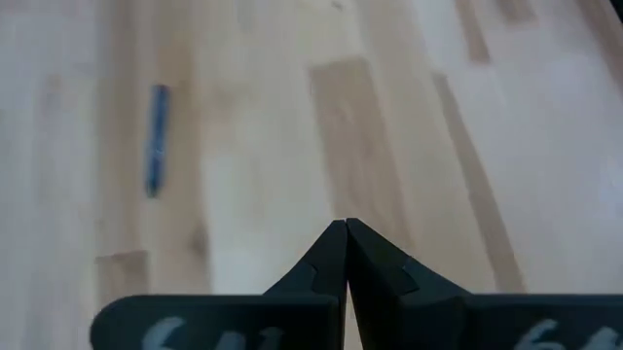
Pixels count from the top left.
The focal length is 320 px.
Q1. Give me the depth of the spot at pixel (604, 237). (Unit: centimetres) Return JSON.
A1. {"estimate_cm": 19.3}

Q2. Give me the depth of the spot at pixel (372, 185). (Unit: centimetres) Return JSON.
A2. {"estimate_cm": 21.2}

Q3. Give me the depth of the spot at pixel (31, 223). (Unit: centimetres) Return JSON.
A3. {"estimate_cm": 22.3}

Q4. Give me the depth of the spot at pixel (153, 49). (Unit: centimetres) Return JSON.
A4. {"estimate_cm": 25.4}

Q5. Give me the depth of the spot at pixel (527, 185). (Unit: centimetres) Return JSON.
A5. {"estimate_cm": 20.4}

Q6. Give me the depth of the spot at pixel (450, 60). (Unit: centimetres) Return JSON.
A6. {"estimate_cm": 23.1}

